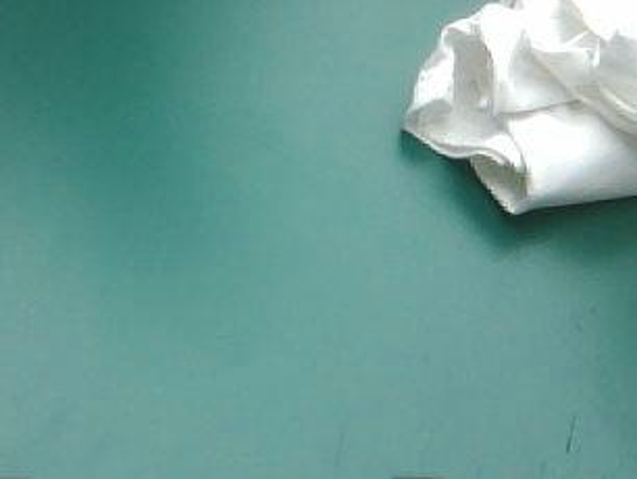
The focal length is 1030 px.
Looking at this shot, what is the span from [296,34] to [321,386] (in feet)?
0.79

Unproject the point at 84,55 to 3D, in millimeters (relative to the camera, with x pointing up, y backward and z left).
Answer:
(112, -621, 142)

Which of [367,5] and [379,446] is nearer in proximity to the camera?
[379,446]

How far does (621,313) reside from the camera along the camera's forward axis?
0.56 m

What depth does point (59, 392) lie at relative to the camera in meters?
0.49

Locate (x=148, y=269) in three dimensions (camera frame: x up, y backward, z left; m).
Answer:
(-0.016, -0.541, 0.090)

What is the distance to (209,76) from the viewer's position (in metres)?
0.62

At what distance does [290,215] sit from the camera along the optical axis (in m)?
0.57

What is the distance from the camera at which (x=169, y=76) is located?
2.030 ft

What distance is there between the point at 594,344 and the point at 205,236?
0.21 m

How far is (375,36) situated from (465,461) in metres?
0.28

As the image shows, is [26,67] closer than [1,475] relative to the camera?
No

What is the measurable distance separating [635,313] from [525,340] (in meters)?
0.06

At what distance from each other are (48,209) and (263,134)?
0.13 meters

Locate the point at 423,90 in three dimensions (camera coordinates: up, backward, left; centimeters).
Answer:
(8.6, -61.1, -6.0)

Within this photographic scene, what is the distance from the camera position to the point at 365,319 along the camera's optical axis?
541 millimetres

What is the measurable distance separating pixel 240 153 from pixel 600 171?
0.644 feet

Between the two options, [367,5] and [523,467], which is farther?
[367,5]

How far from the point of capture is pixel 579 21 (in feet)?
1.97

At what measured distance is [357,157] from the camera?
1.967ft

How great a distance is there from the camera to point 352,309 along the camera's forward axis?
543 millimetres
